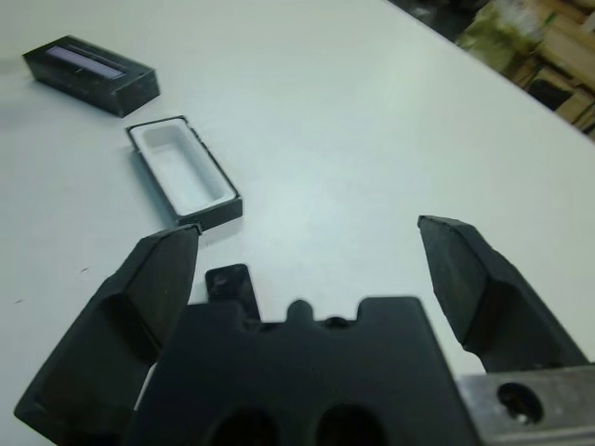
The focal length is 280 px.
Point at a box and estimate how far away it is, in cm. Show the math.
Position in the image: (116, 84)
Edge pixels: (32, 50), (152, 99)
Size in pixels = √((152 - 32)² + (99 - 50)²) = 130 px
Physical size ≈ 11.9 cm
Distance = focal length · physical size / size in pixels = 280 · 11.9 / 130 = 25.6 cm
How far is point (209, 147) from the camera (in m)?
0.261
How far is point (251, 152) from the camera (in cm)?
26.7
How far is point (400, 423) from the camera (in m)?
0.041
